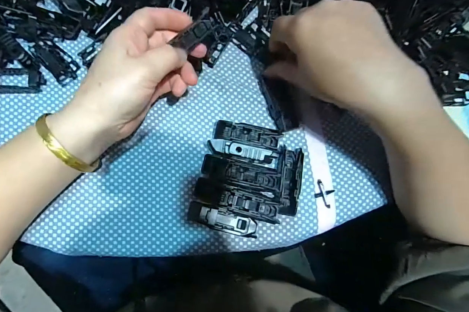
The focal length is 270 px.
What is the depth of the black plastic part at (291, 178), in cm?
26.0
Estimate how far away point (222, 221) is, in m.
0.243
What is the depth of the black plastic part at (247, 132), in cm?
26.6
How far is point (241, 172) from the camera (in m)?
0.241
